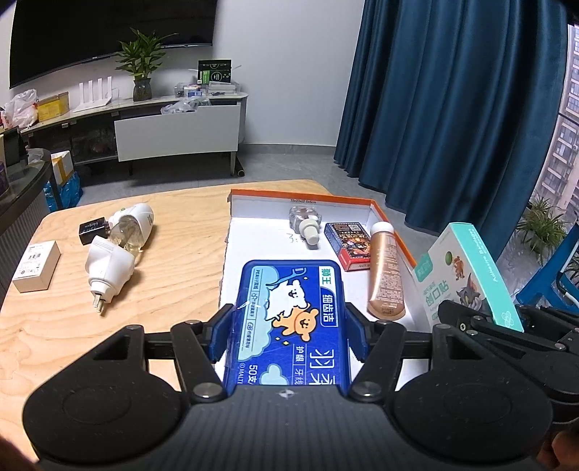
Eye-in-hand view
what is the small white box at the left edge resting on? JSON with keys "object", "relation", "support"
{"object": "small white box", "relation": "on", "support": "wooden table"}

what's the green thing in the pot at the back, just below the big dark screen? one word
Plant

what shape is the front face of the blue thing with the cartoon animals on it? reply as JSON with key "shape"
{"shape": "rounded rectangle"}

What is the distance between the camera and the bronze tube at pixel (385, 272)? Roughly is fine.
31 cm

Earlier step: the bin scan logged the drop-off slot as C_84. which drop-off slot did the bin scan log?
The bin scan logged drop-off slot C_84.

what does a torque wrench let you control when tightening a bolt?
The tightening torque

